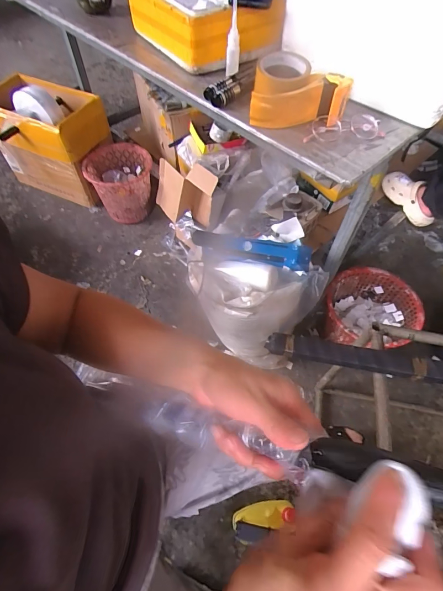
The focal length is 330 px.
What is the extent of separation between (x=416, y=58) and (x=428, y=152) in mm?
1326

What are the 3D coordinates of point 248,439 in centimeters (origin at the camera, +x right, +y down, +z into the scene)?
(2.2, 12.0, 27.2)

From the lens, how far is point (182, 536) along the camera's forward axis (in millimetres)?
900

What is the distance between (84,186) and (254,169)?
755 mm

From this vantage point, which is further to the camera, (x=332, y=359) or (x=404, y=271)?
(x=404, y=271)

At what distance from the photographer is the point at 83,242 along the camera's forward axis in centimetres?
145.0

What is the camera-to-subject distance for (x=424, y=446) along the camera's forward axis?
1.018 m

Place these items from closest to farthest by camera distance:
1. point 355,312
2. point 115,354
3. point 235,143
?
point 115,354
point 355,312
point 235,143

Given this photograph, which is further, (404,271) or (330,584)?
(404,271)

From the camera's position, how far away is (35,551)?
209 millimetres

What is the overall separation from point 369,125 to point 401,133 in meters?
0.055

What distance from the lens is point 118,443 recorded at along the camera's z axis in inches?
13.15

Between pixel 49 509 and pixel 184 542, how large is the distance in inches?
33.56

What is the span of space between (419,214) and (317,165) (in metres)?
0.979

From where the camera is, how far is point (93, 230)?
1469 millimetres

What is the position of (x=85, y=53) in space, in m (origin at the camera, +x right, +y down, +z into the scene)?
(-0.914, -1.623, 2.199)

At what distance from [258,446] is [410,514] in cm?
10.9

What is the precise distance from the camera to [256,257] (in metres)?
0.872

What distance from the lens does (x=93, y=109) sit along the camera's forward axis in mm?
1290

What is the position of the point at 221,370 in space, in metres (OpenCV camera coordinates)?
(0.000, 0.066, 0.286)

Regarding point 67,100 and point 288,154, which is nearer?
point 288,154

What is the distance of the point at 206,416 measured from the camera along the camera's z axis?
29.5 cm

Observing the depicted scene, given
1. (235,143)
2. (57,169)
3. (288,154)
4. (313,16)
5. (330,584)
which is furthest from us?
(57,169)
